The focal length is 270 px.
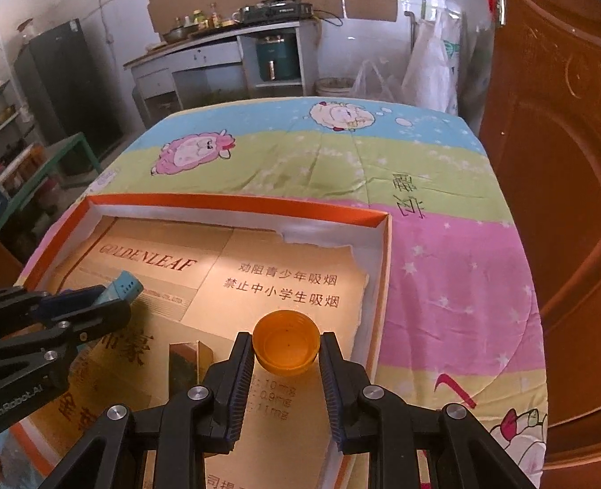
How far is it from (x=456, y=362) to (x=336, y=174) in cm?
18.6

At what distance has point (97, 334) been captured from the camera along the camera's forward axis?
0.11m

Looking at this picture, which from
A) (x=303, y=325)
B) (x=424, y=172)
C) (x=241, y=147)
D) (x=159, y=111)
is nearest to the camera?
(x=303, y=325)

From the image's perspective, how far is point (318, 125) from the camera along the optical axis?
32.5cm

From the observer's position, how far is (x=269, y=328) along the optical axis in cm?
11.5

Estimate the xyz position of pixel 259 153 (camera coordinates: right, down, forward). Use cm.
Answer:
(-4.4, -10.0, 28.9)

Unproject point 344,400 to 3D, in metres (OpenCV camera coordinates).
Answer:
(0.013, 0.044, 0.068)

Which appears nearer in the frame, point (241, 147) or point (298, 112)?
point (241, 147)

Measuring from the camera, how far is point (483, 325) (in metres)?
0.14

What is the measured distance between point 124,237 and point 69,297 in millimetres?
106

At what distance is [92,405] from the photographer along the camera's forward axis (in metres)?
0.12

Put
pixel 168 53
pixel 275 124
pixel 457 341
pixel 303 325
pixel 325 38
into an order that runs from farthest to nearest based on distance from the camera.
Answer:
pixel 325 38 > pixel 168 53 > pixel 275 124 > pixel 457 341 > pixel 303 325

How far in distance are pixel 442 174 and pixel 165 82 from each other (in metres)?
1.84

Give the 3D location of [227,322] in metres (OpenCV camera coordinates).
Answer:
(-0.043, 0.045, 0.153)

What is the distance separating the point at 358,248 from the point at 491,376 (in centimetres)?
11.9

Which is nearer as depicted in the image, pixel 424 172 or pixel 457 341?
pixel 457 341

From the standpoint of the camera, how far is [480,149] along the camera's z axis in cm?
28.3

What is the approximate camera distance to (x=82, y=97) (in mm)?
1613

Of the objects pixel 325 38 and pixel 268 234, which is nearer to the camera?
pixel 268 234

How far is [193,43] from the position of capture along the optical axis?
1160 mm

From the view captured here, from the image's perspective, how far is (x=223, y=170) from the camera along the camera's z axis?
0.28 metres

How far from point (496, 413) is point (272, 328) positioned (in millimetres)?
138

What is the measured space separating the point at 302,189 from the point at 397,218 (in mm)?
85
